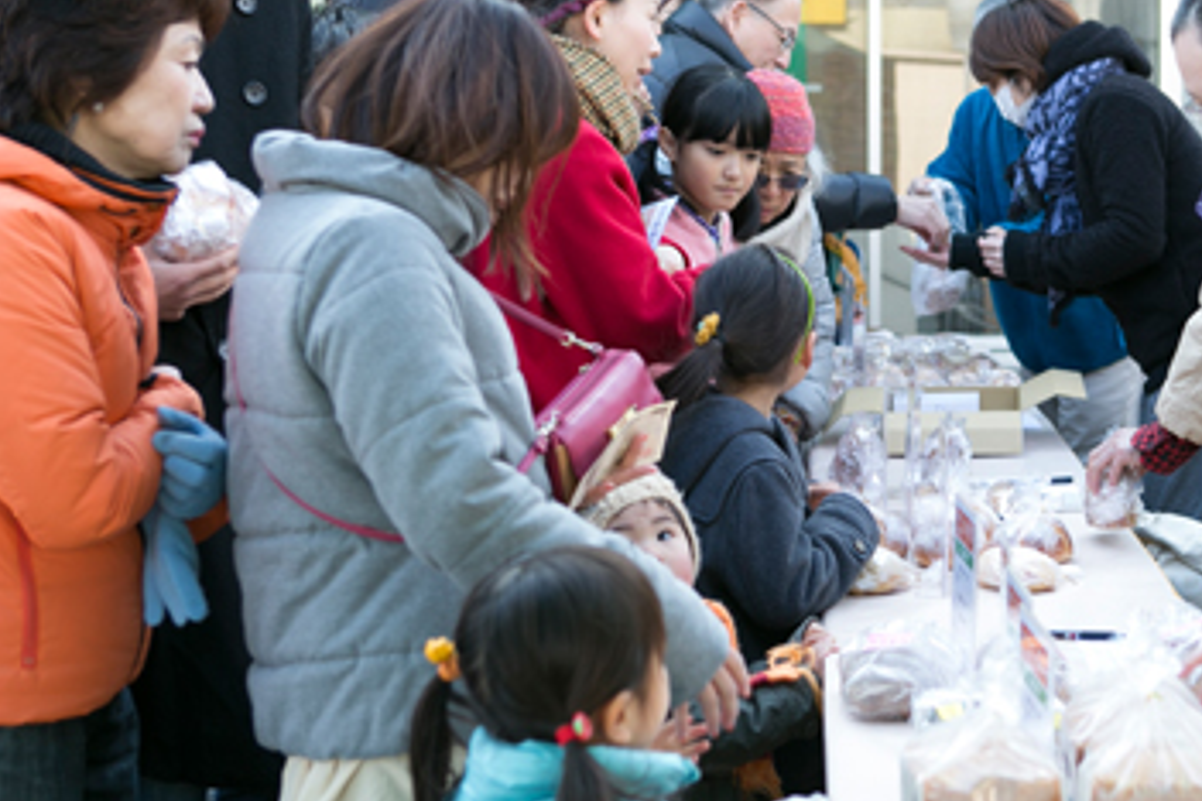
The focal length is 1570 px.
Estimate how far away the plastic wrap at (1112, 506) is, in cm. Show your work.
Edges: (1084, 502), (1141, 502)
Physical size ~ 11.4 cm
Size in pixels = 1141 - 1084 = 57 px
Depth = focal length * physical size / size in pixels = 1570 * 11.4 / 57 = 314.0 cm
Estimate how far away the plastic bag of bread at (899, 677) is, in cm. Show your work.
Edges: (840, 670), (959, 670)
Physical size ~ 16.8 cm
Size in pixels = 959 - 840 = 119 px
Depth = focal length * physical size / size in pixels = 1570 * 16.8 / 119 = 221.6 cm
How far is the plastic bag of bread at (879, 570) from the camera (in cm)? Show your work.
Edges: (856, 579), (916, 579)
Physical size ~ 11.2 cm
Size in pixels = 916 - 856 = 60 px
Depth = focal length * physical size / size in pixels = 1570 * 11.2 / 60 = 293.1 cm
